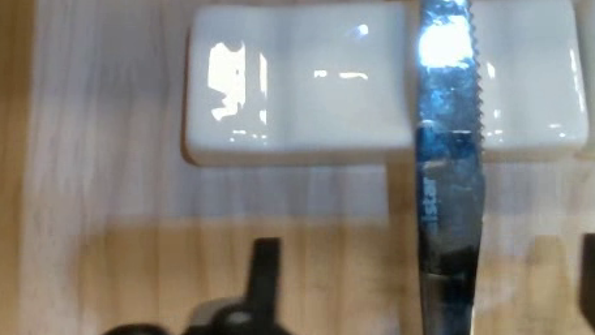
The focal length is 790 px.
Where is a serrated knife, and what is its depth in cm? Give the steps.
Location: (448, 116)
Opposite edges: (415, 143), (480, 141)
Size in the image = sqrt((480 - 415)^2 + (143 - 141)^2) = 65 px
Physical size: about 1.7 cm
Distance = focal length * physical size / size in the image = 790 * 1.7 / 65 = 20.7 cm
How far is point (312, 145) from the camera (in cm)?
20.8
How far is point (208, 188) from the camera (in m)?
0.227
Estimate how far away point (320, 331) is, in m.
0.220
